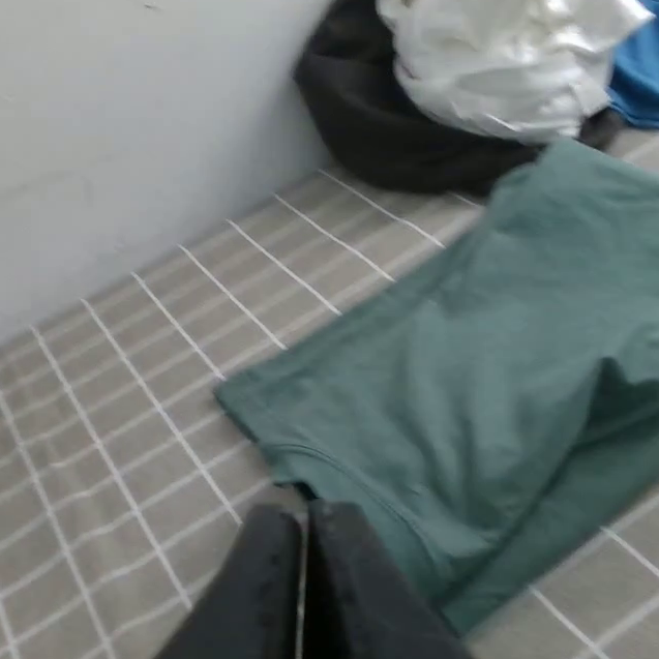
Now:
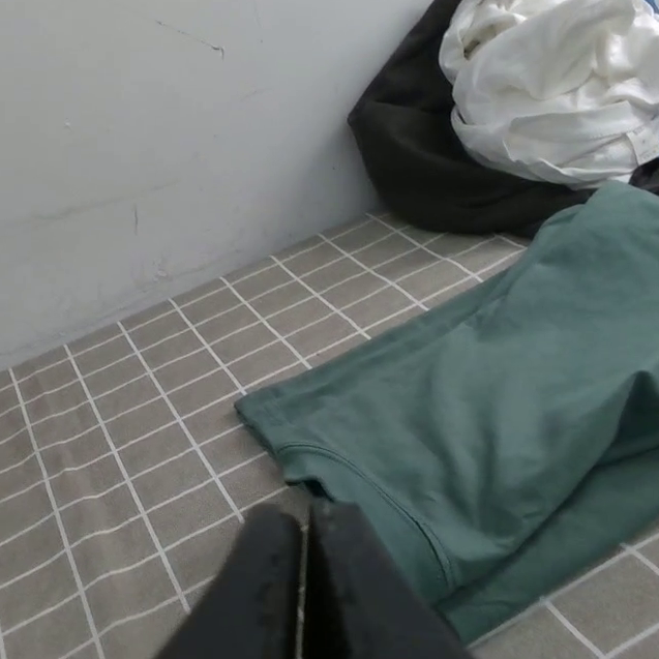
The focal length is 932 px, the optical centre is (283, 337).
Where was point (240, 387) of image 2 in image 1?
[216, 370]
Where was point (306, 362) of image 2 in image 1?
[279, 341]
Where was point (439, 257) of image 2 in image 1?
[396, 218]
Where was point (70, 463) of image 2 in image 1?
[56, 458]
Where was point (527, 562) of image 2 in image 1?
[510, 549]
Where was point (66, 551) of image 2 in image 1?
[65, 553]
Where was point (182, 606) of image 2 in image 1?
[185, 606]
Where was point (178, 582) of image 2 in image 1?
[179, 582]
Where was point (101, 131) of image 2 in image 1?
[49, 111]
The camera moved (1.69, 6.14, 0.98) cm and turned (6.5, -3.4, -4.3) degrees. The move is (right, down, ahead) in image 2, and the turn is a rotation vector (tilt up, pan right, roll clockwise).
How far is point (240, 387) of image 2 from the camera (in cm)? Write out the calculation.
Match in image 1: (216, 370)
Lens distortion: small
With the camera's turn undone = (216, 370) rotated by (-6.5, 3.4, 4.3) degrees = (265, 473)
Disparity in y = 473 − 387 = 86 px
Pixels from centre = 473 − 337 = 136 px
Depth = (focal length × move down − pixels from centre × move ahead) / disparity = (932 × 6.14 − 136 × 0.98) / 86 = (5722.48 − 133.28) / 86 = 5589.2 / 86 = 65.0 cm
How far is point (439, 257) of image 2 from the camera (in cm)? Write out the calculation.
Match in image 1: (396, 218)
Lens distortion: small
With the camera's turn undone = (396, 218) rotated by (-6.5, 3.4, 4.3) degrees = (456, 335)
Disparity in y = 335 − 257 = 78 px
Pixels from centre = 335 − 337 = -2 px
Depth = (focal length × move down − pixels from centre × move ahead) / disparity = (932 × 6.14 − (-2) × 0.98) / 78 = (5722.48 − (-1.96)) / 78 = 5724.44 / 78 = 73.4 cm
